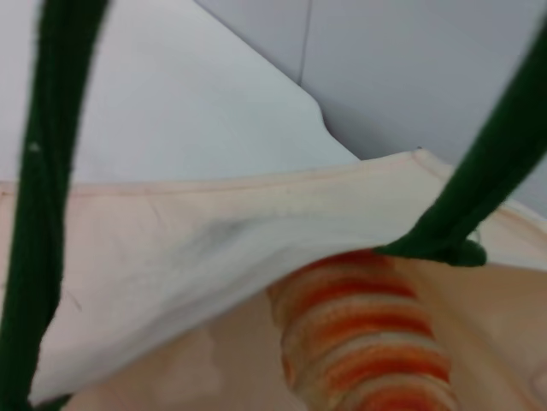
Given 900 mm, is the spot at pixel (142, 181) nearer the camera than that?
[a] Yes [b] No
a
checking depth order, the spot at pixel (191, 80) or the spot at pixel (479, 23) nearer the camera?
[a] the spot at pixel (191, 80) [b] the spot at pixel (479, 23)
b
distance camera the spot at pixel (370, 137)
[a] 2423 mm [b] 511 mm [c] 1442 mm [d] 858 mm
b
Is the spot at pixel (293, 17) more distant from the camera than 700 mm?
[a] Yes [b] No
b
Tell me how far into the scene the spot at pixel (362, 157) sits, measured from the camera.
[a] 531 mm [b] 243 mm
a
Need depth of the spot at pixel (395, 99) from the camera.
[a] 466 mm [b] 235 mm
a
